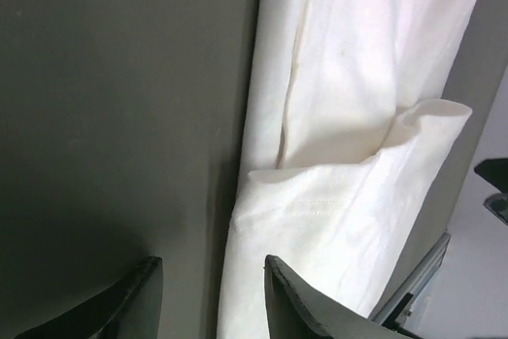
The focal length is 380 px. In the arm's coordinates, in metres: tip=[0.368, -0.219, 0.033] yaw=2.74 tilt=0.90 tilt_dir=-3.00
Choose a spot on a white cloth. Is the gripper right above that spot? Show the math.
White cloth: pixel (348, 133)
Going straight down, the gripper lands at: (179, 249)
Offset right in the picture ≈ 0.121 m
Offset up in the picture ≈ 0.030 m
Picture right, in the arm's axes = (cos(yaw), sin(yaw)) = (cos(2.74), sin(2.74)) = (-0.920, 0.391)
Picture up, in the arm's axes = (-sin(yaw), cos(yaw)) = (-0.391, -0.920)
Move = offset right × picture right + offset up × picture up = 0.121 × (-0.920, 0.391) + 0.030 × (-0.391, -0.920) = (-0.123, 0.020) m
Target = tip + move = (0.368, -0.219) + (-0.123, 0.020) = (0.245, -0.199) m
Distance to move = √((-0.123)² + 0.020²) = 0.125 m
Lined up (within 0.02 m)? 0.125 ≥ 0.02, so no
